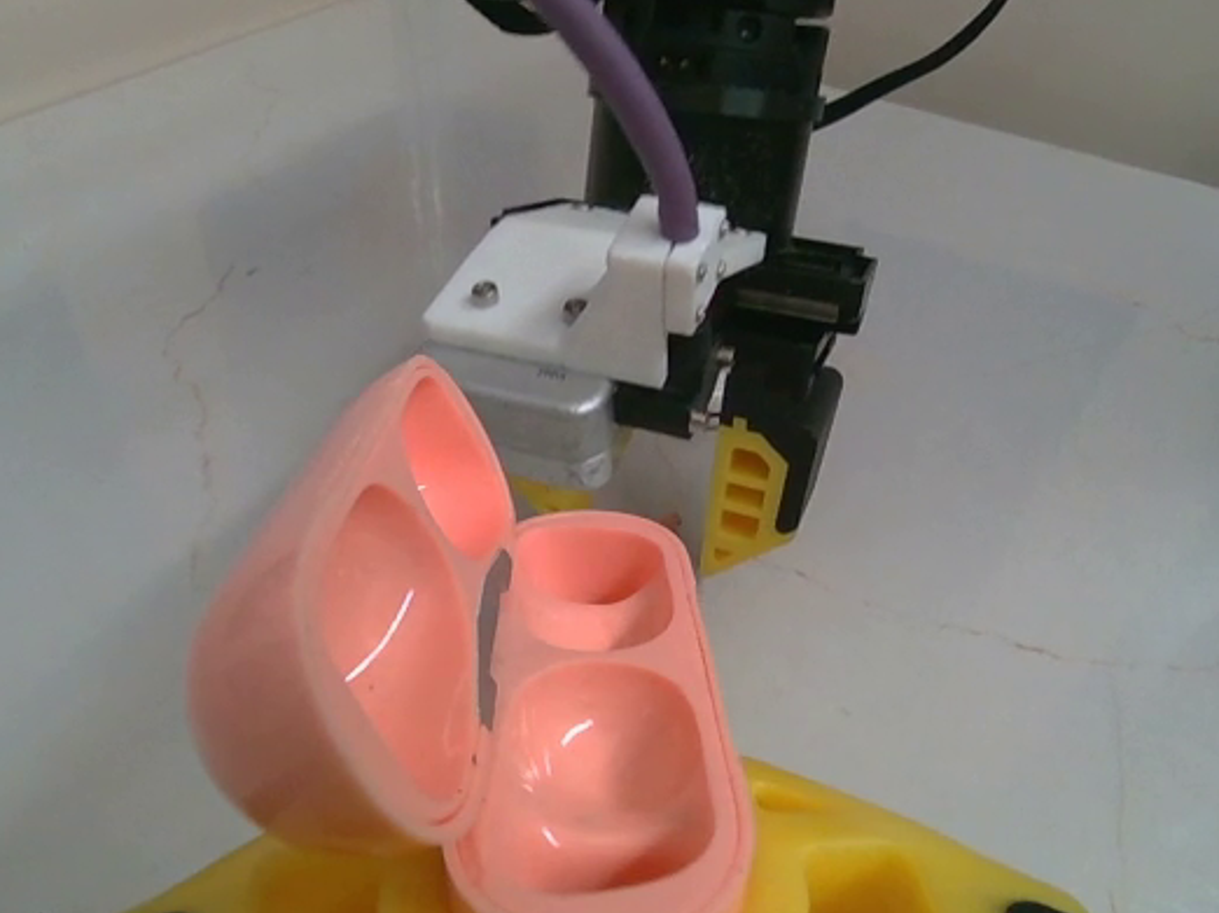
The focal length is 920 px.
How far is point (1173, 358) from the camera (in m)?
0.419
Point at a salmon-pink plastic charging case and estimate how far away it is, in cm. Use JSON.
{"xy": [591, 823], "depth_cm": 7.1}
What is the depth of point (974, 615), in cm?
30.1
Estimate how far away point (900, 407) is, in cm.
38.0
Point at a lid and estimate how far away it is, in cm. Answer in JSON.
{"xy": [358, 706], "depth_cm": 5.7}
